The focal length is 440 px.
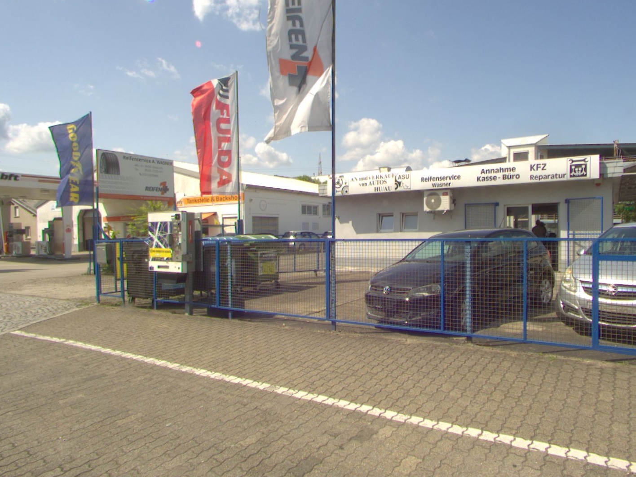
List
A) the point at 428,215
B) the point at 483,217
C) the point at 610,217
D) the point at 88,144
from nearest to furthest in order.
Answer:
the point at 610,217 < the point at 483,217 < the point at 428,215 < the point at 88,144

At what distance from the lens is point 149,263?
836 centimetres

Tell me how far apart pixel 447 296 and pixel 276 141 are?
313 centimetres

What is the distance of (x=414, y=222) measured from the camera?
51.4ft

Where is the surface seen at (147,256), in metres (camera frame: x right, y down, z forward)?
(-3.32, 0.34, 8.88)

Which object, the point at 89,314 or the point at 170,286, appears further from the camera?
the point at 170,286

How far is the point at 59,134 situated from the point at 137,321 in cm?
1313

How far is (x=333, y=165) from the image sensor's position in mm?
6260

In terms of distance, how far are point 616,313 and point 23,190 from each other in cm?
3397

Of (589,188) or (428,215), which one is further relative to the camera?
(428,215)

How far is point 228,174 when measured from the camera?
13186 mm

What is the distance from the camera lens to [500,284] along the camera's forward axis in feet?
16.4

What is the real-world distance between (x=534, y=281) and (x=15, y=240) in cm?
3724

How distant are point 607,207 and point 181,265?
11483mm

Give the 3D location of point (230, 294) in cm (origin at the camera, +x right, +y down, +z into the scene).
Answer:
(-145, 90, 752)

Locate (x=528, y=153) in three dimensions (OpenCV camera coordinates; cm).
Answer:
(3485, -1353, 7076)

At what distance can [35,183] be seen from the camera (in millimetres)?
27499

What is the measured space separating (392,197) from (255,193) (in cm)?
1686

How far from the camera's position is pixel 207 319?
24.4 ft

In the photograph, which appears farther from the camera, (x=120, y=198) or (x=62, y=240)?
(x=62, y=240)

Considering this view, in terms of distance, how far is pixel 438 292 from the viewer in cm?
542

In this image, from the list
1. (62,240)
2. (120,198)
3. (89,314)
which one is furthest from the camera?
(62,240)

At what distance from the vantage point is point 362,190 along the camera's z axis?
52.1 feet
